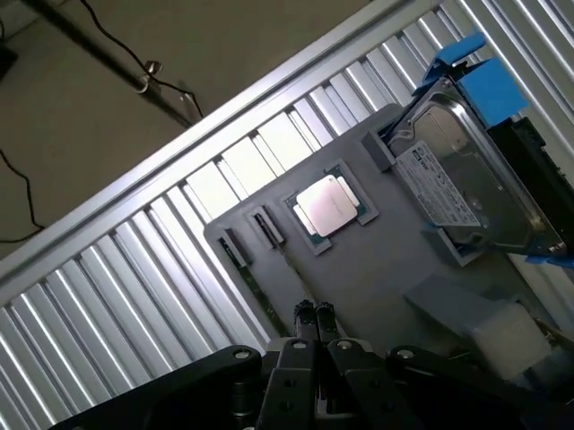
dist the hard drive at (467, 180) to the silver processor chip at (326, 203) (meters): 0.12
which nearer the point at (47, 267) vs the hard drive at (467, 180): hard drive at (467, 180)
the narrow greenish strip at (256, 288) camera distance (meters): 0.30
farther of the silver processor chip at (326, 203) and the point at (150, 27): point at (150, 27)
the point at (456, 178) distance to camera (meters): 0.20
